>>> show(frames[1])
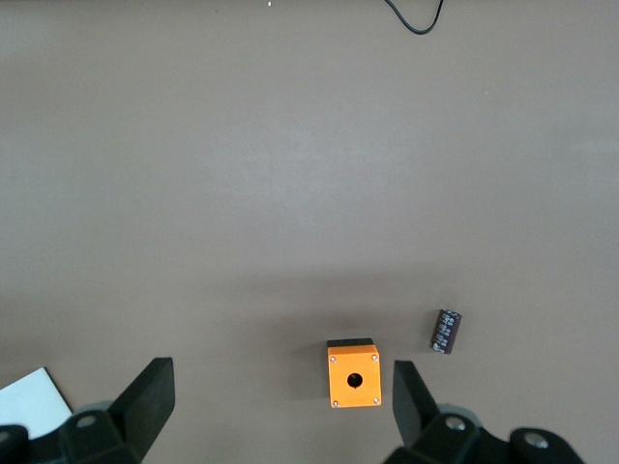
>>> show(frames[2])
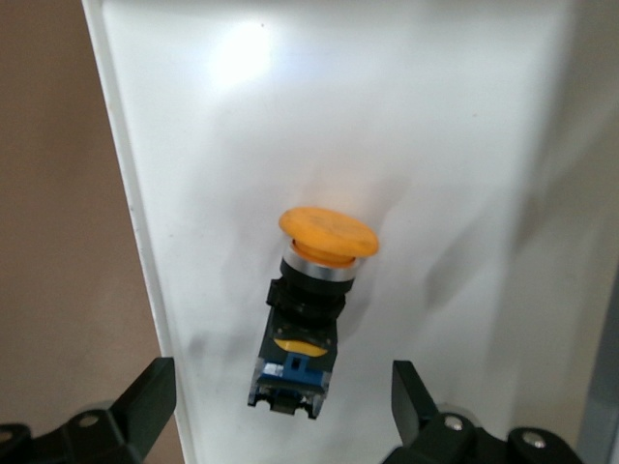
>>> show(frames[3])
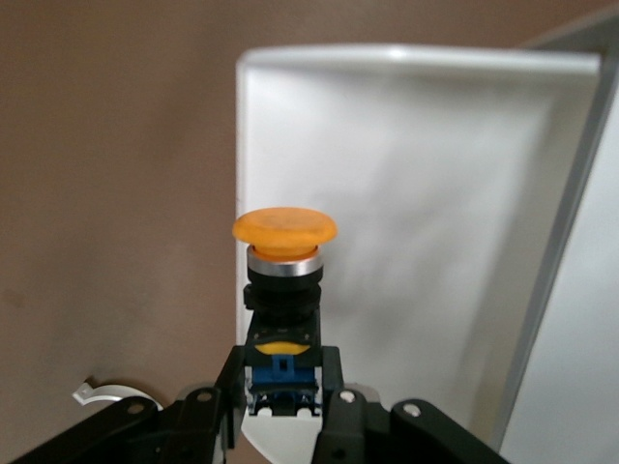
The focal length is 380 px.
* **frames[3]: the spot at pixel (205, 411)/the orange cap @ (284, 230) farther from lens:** the orange cap @ (284, 230)
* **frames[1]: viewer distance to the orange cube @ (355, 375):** 539 millimetres
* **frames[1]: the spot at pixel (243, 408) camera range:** 598 millimetres
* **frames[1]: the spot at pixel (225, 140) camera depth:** 571 millimetres
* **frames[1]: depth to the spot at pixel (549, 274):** 580 millimetres
